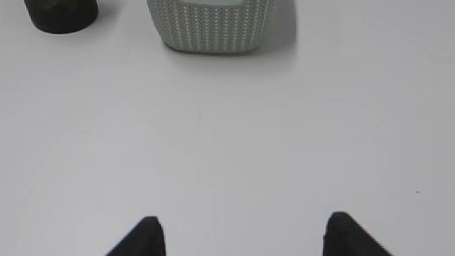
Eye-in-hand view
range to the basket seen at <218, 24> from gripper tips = 0.378 m
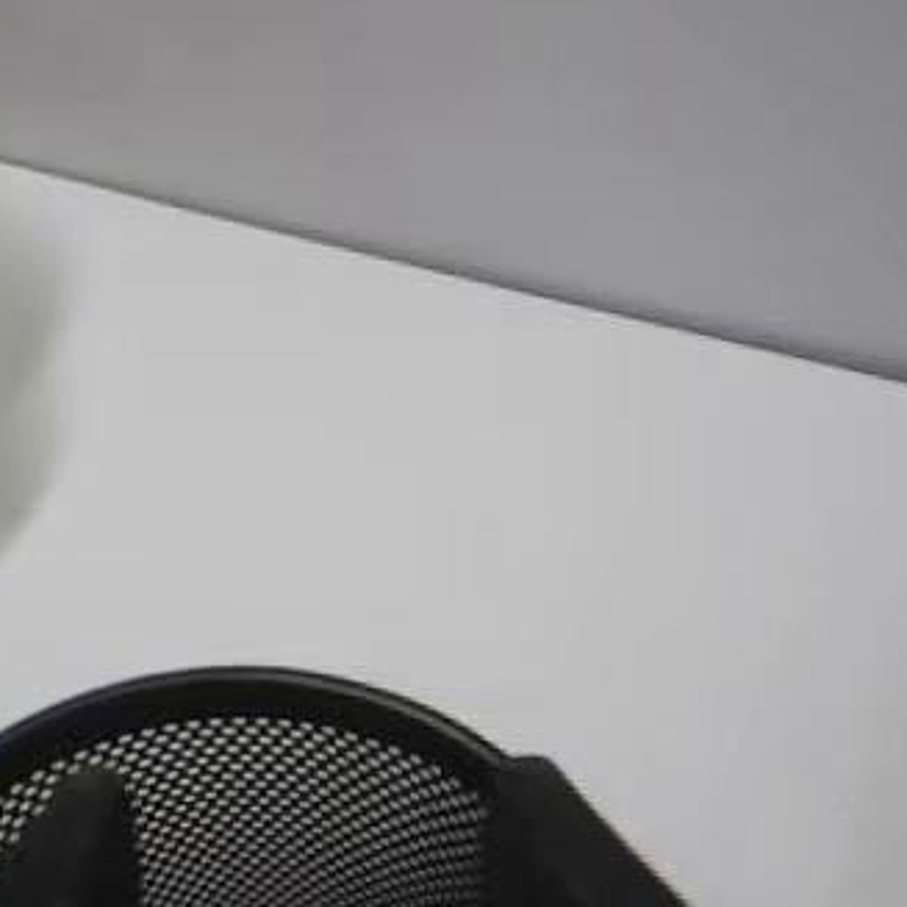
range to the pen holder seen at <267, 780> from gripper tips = 0.042 m
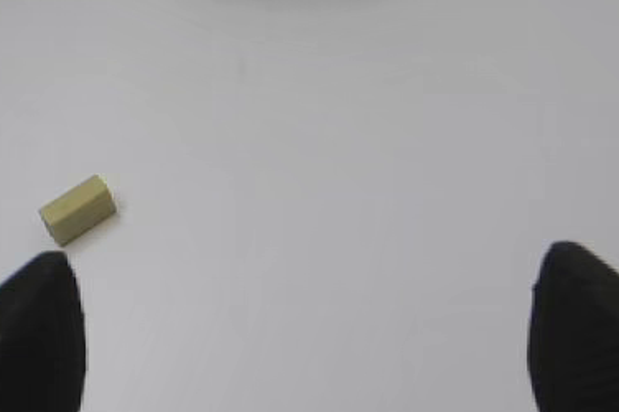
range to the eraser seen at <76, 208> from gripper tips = 0.266 m
